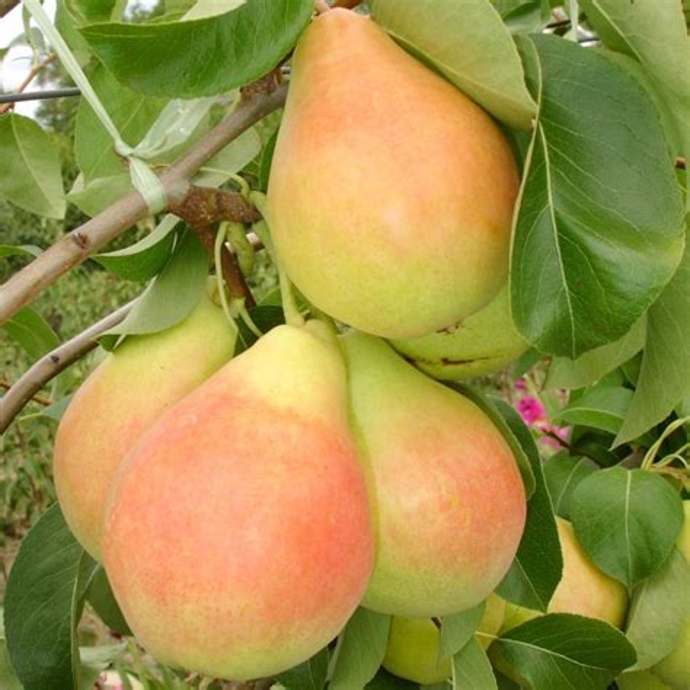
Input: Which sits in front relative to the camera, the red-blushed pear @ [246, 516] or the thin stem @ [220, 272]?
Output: red-blushed pear
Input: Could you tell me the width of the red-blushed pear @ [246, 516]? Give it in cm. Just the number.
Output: 7
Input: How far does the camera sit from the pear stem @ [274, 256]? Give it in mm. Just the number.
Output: 542
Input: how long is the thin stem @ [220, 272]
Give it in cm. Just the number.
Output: 3
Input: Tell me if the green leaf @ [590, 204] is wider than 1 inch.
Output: yes
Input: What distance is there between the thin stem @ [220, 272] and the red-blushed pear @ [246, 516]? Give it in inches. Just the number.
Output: 4
